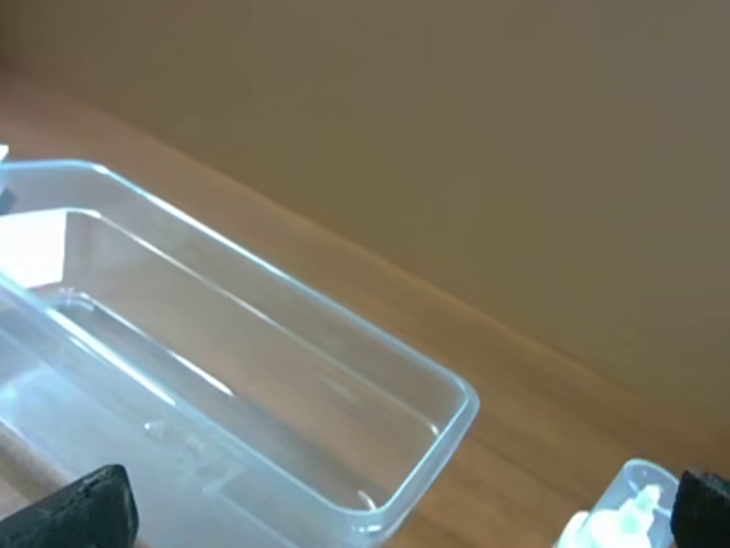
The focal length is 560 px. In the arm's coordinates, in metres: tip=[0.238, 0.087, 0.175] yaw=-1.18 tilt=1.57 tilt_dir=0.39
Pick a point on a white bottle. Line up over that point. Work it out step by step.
White bottle: pixel (616, 540)
Where the gripper would land: below the image
Offset right in the image: about 0.111 m
Offset up in the image: about 0.087 m
Image right, in the arm's axes = (cos(yaw), sin(yaw)) = (cos(-1.18), sin(-1.18)) = (0.381, -0.925)
Image up, in the arm's axes = (-sin(yaw), cos(yaw)) = (0.925, 0.381)
Move = offset right * image right + offset up * image up = 0.111 * (0.381, -0.925) + 0.087 * (0.925, 0.381) = (0.123, -0.070) m
New position = tip + move = (0.238, 0.087) + (0.123, -0.070) = (0.361, 0.017) m
Distance to move = sqrt(0.123^2 + (-0.070)^2) = 0.142 m
Lined up to begin with (within 0.02 m)? 0.142 >= 0.02, so no
